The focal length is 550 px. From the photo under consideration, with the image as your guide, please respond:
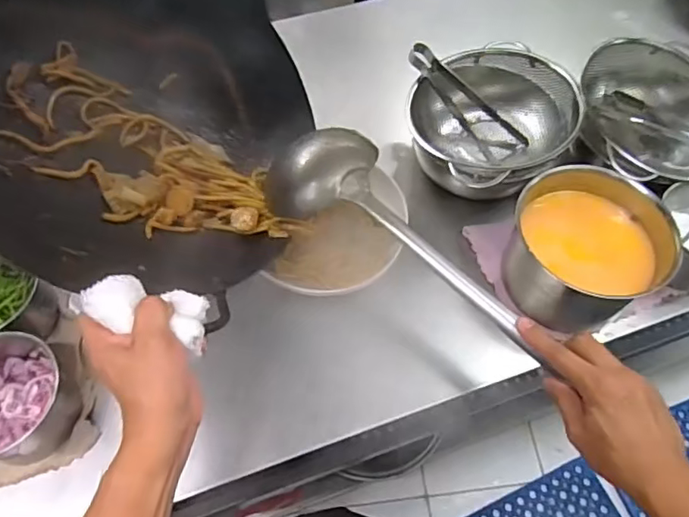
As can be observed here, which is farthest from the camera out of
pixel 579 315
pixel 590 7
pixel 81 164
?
pixel 590 7

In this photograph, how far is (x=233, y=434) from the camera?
0.621m

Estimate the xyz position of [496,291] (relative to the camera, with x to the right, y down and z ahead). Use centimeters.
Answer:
(19.2, 4.2, 69.7)

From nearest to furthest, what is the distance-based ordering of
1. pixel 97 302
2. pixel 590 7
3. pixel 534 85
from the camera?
pixel 97 302 < pixel 534 85 < pixel 590 7

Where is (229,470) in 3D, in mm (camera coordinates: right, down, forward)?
(-128, 235, 610)

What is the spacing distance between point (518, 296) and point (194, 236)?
0.393 meters

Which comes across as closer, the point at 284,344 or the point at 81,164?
the point at 81,164

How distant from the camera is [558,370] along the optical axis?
49.0 cm

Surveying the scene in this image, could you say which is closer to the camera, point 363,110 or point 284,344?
point 284,344

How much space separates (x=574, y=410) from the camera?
488 mm

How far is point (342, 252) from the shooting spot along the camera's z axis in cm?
66.3

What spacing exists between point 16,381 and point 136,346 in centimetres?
27.5

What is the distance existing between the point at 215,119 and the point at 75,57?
6.56 inches

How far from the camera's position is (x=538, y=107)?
75.6cm

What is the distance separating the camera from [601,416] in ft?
1.484

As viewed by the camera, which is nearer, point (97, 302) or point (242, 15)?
point (97, 302)

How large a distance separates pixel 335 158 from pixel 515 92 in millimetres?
319

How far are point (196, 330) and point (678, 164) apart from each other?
668mm

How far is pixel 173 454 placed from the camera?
41.1 centimetres

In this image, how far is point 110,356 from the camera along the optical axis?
420 mm

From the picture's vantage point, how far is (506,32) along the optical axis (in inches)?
43.29

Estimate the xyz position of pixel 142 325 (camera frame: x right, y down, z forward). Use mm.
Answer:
(-156, 52, 425)

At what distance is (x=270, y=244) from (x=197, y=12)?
29.2 cm
